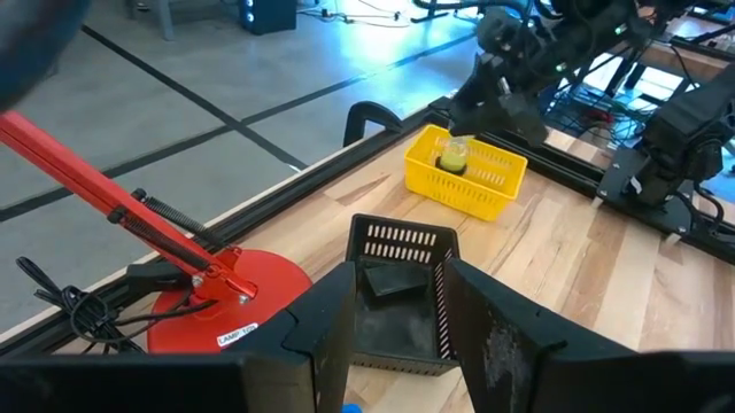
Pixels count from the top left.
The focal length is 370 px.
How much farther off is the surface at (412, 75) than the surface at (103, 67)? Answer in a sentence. The camera's distance to the surface at (412, 75) is greater than its distance to the surface at (103, 67) by 0.62 meters.
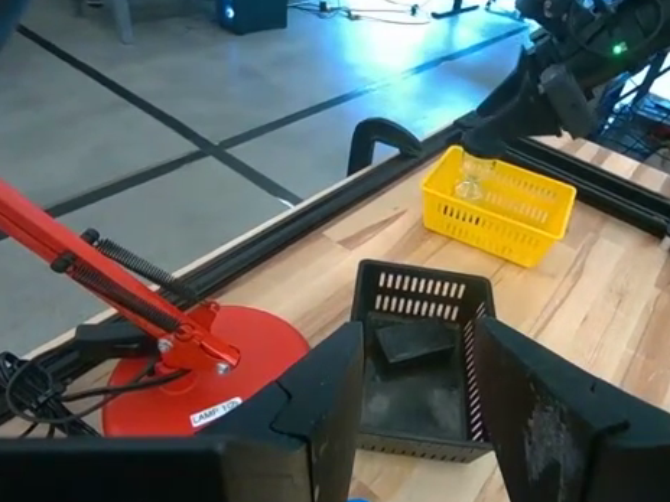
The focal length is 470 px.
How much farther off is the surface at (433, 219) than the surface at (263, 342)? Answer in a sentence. The camera's distance to the surface at (433, 219) is greater than its distance to the surface at (263, 342) by 0.14 meters.
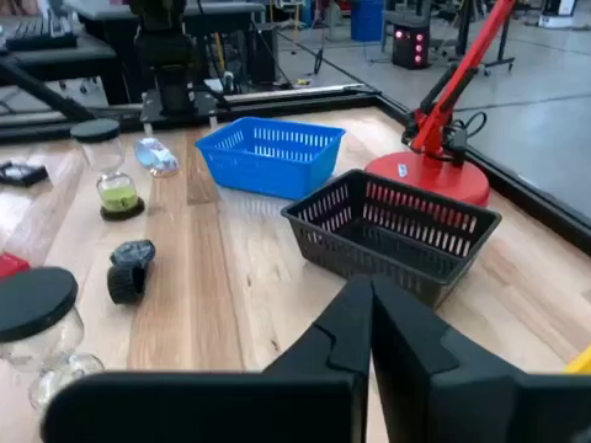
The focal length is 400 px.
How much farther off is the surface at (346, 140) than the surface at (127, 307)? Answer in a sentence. The camera's distance to the surface at (346, 140) is greater than its distance to the surface at (127, 307) by 0.29 meters.
